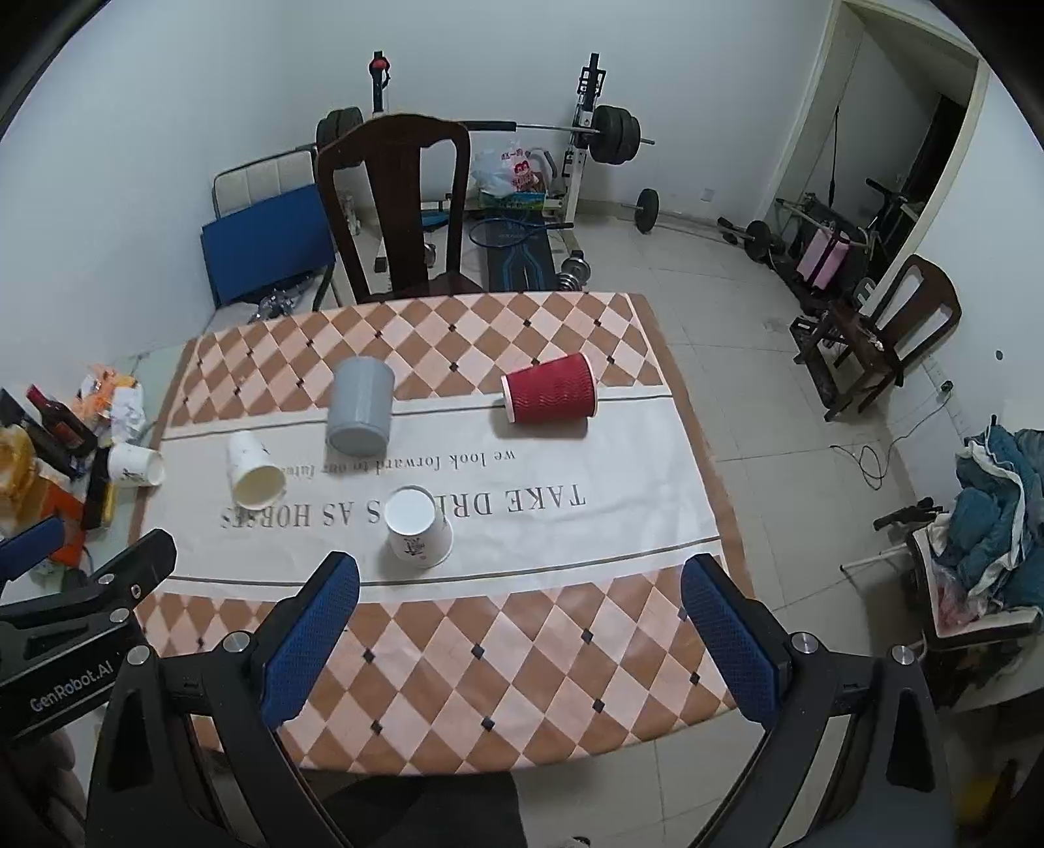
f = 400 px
- How wide should I open the fingers to get around the red corrugated paper cup at x=550, y=390 in millimeters? Just the number.
= 80
- The barbell rack at x=588, y=141 vs the dark wooden chair at x=395, y=203, which is nearer the lens?
= dark wooden chair
- What is the maximum extent of the red corrugated paper cup at x=550, y=390 in millimeters? Just the number.
= 117
- Give me the direct distance from the barbell rack at x=588, y=141 to the red corrugated paper cup at x=550, y=390. I need it in millimeters. Just the number.
= 1839
